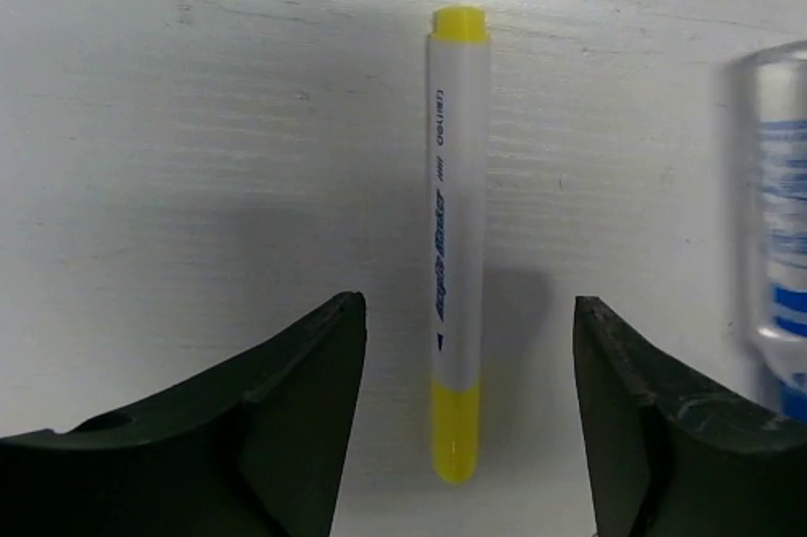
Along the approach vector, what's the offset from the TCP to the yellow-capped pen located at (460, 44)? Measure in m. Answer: In the gripper's forward direction, the gap from the tips to the yellow-capped pen located at (460, 44) measures 0.038 m.
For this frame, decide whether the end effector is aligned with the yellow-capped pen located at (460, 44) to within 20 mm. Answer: No
